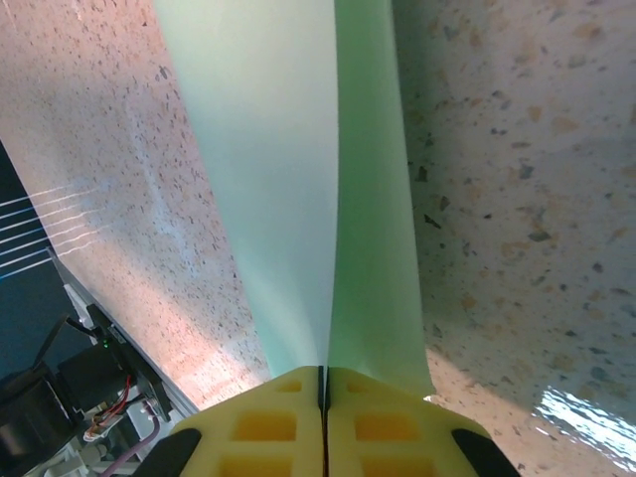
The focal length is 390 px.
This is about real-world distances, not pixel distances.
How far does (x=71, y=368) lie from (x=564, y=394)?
47.6 centimetres

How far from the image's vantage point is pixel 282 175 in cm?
10.2

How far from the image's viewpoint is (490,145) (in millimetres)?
67

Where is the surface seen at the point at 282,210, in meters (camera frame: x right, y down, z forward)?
(-0.010, -0.009, 0.108)

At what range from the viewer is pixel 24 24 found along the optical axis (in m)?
0.229

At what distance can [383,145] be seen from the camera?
73mm

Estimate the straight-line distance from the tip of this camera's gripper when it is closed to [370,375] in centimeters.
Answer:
1.1

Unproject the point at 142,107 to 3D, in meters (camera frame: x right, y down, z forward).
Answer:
(-0.073, -0.056, 0.159)

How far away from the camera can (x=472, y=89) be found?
0.065m

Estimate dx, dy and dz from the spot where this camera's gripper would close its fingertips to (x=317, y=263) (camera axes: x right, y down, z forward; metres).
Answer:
(-0.002, -0.029, 0.014)

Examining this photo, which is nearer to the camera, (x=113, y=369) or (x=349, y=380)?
(x=349, y=380)

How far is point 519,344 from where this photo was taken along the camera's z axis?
0.079 m

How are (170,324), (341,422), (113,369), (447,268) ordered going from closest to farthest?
(341,422)
(447,268)
(170,324)
(113,369)

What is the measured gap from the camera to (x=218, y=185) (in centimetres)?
13.1

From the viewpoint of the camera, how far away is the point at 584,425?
2.99 inches

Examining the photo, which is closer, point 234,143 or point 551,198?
point 551,198

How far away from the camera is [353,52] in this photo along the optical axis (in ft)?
0.224

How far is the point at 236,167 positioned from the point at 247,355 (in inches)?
4.21

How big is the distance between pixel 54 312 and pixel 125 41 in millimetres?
692

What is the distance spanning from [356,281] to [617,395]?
5.2 cm

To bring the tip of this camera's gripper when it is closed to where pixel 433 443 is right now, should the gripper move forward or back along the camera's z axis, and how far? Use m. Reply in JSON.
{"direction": "back", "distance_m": 0.036}

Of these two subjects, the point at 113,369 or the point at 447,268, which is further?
the point at 113,369

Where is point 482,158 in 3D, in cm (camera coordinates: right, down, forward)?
(2.9, -1.5, 6.9)

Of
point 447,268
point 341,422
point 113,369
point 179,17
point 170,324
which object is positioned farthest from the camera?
point 113,369

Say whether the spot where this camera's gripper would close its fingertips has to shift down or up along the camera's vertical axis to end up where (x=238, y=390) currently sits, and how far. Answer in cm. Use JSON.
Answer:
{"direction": "down", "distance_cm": 5.0}

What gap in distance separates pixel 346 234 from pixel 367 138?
0.020 meters
